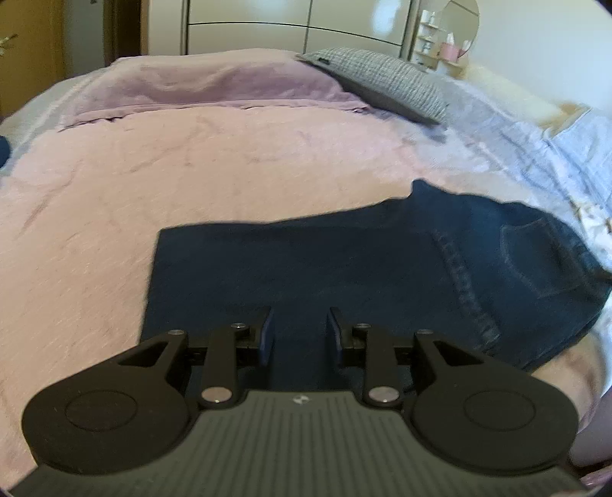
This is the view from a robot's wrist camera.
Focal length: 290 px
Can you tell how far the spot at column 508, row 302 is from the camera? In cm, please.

23.1 cm

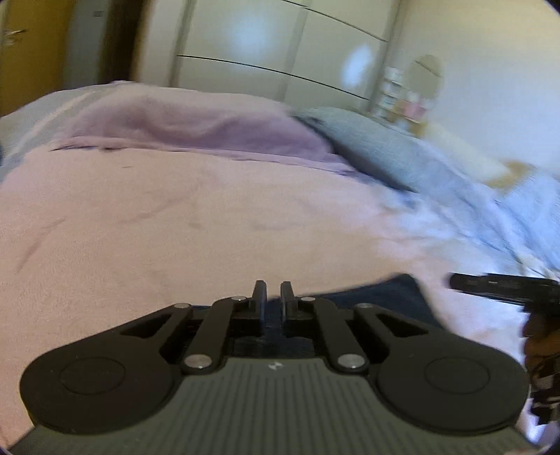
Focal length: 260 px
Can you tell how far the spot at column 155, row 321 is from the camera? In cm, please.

8.1 cm

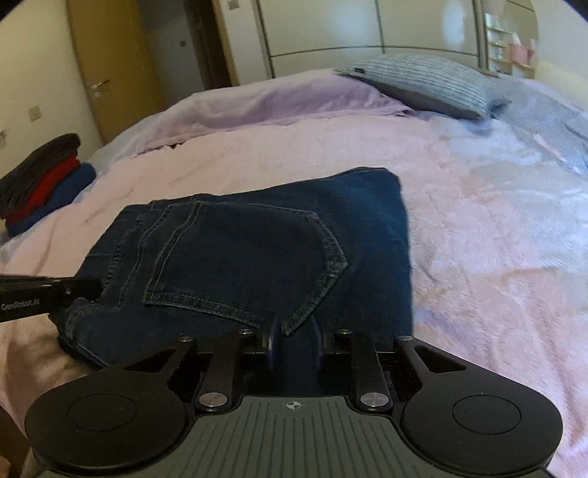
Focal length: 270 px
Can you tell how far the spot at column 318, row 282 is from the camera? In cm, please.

17.3 cm

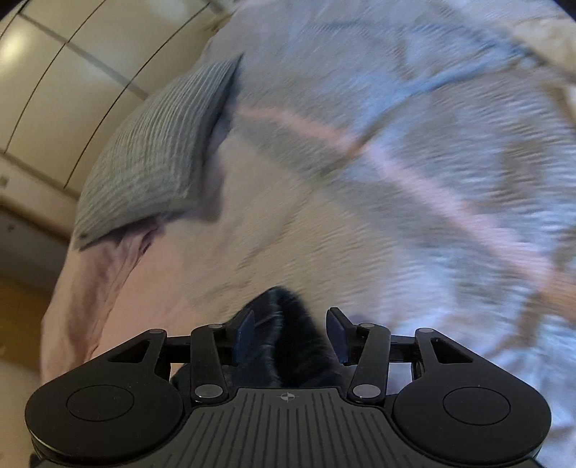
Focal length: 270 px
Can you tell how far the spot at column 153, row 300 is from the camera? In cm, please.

38.3 cm

